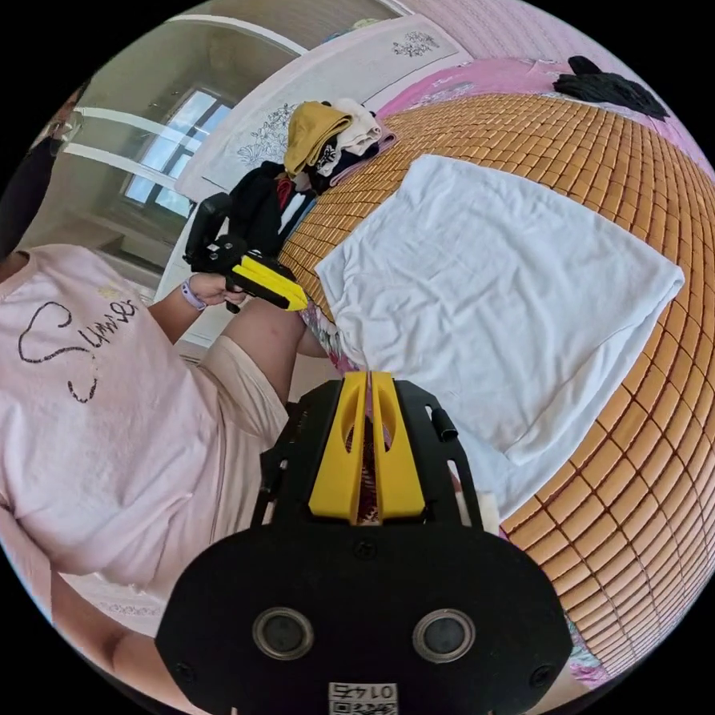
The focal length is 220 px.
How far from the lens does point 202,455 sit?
0.641ft

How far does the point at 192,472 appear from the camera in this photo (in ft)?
0.587

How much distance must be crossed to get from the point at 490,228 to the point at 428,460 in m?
0.270

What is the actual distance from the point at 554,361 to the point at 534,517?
0.413ft

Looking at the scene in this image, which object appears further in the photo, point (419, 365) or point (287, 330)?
point (287, 330)

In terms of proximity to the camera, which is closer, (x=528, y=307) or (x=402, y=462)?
(x=402, y=462)

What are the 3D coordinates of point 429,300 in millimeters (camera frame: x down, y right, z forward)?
(-64, 80, 239)

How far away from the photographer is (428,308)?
236 millimetres

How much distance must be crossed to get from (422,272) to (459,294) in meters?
0.061

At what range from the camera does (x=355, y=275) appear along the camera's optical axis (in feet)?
1.122

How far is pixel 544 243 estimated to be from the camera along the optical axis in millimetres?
165

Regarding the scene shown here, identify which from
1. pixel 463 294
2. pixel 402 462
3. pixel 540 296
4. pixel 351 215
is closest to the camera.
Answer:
pixel 402 462

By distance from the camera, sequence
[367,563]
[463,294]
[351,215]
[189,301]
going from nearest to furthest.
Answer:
[367,563] → [463,294] → [189,301] → [351,215]

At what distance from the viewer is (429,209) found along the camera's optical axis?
28.3cm

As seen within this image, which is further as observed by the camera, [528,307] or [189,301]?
[189,301]

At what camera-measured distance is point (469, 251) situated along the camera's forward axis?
223 millimetres

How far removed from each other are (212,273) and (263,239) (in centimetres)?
44.9

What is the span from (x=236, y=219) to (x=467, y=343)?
721mm

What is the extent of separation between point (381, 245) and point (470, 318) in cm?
19.7

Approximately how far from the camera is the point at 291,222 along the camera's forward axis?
623 mm

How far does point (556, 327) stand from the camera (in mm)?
145

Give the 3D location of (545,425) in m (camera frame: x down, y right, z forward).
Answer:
(0.050, 0.144, 0.130)

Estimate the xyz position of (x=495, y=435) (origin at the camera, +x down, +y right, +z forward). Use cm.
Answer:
(6.3, 11.2, 15.5)
